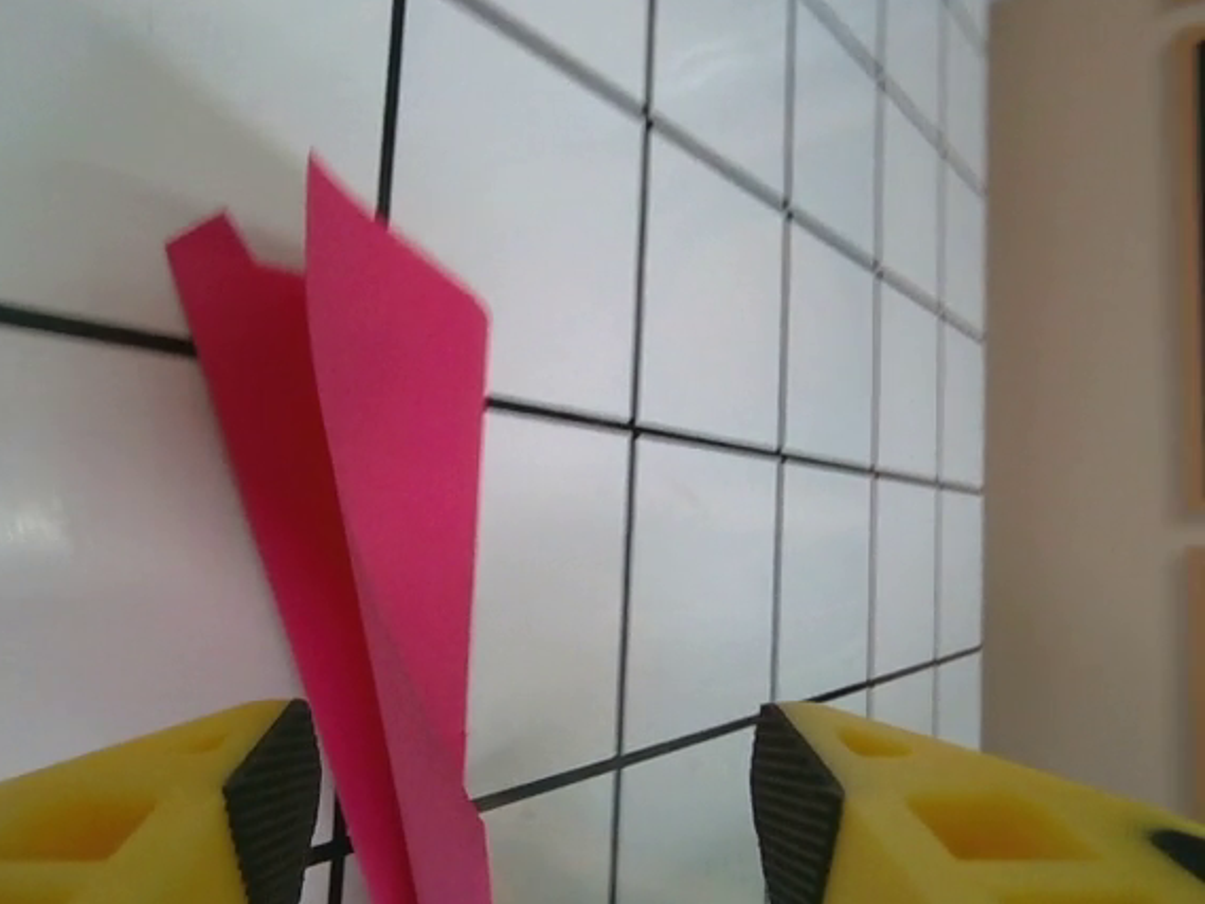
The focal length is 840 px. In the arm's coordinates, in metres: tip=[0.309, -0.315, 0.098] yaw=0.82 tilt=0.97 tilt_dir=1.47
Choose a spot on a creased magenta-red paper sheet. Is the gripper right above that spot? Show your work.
Creased magenta-red paper sheet: at (308, 430)
Where the gripper would land: (168, 642)
Error right in the image ≈ 0.026 m
Error up in the image ≈ 0.039 m
Image right, in the arm's axes = (cos(yaw), sin(yaw)) = (cos(0.82), sin(0.82)) = (0.682, 0.731)
Image up, in the arm's axes = (-sin(yaw), cos(yaw)) = (-0.731, 0.682)
Move = error right × image right + error up × image up = 0.026 × (0.682, 0.731) + 0.039 × (-0.731, 0.682) = (-0.011, 0.046) m
New position = tip + move = (0.309, -0.315) + (-0.011, 0.046) = (0.298, -0.269) m
Length of the move = √((-0.011)² + 0.046²) = 0.047 m
Lined up (within 0.02 m)? 0.047 ≥ 0.02, so no
